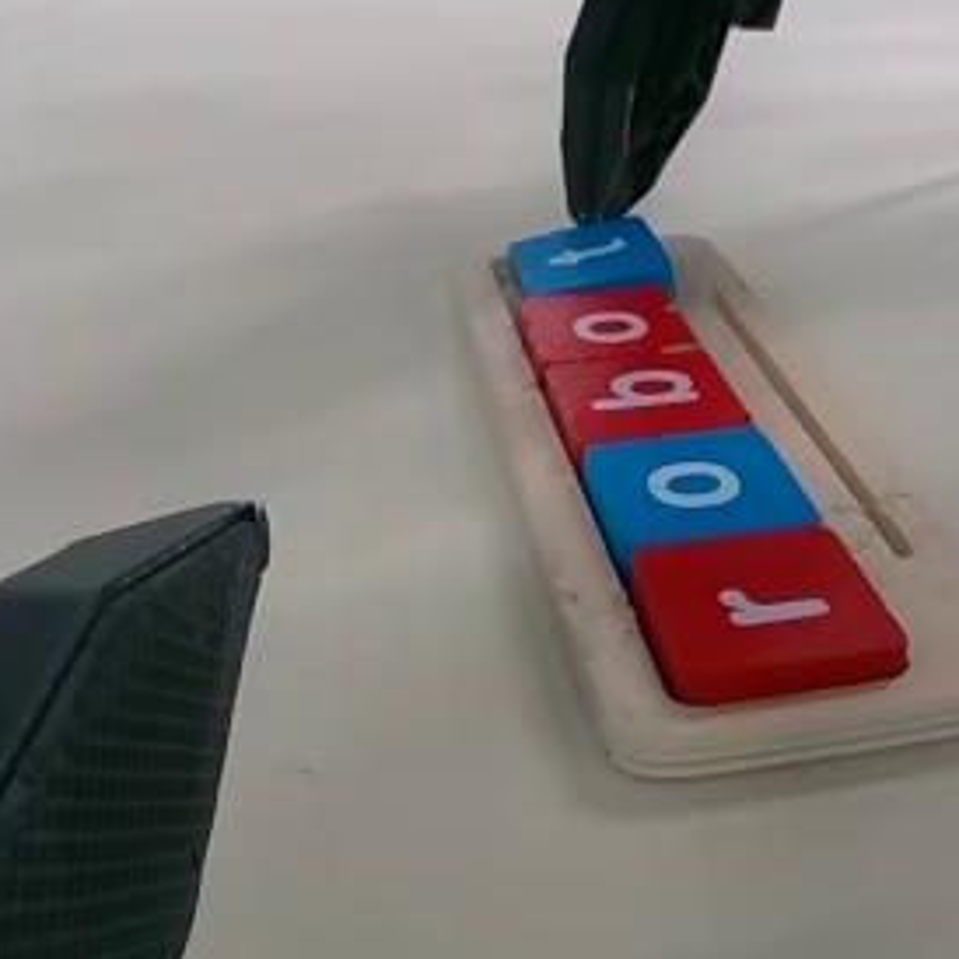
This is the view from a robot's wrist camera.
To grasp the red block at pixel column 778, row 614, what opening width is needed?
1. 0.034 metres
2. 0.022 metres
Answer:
1
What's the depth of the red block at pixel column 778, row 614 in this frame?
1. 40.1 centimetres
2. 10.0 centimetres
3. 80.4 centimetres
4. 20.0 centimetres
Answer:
4
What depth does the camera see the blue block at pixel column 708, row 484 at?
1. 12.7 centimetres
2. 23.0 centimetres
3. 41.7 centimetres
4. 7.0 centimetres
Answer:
2
